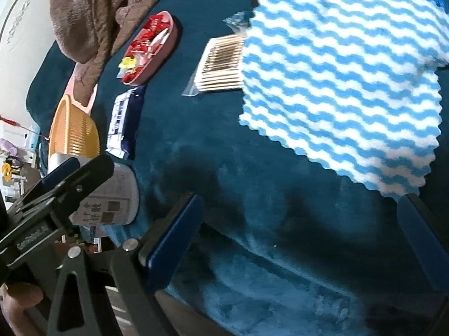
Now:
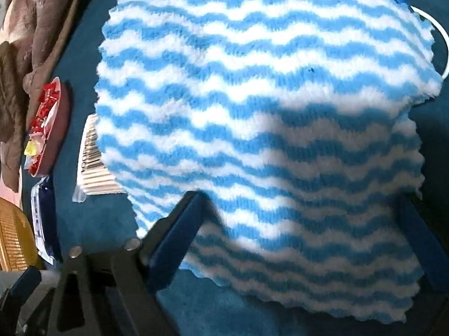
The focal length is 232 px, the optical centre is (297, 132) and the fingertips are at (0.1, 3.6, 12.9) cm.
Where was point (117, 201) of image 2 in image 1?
[226, 98]
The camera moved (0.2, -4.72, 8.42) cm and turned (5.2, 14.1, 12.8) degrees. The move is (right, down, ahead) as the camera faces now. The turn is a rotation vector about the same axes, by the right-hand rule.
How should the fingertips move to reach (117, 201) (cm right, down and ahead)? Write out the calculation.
Match in image 1: (226, 98)
Lens distortion: too large to triangulate
Depth ≈ 13.8 cm
Right of the camera ≈ -14.4 cm
Down from the camera ≈ 5.5 cm
From the fingertips = (right, down, depth) − fingertips = (-14.4, 5.5, 13.8) − (0.1, 3.6, 12.9) = (-14.5, 1.9, 0.9) cm
Between the fingers? no
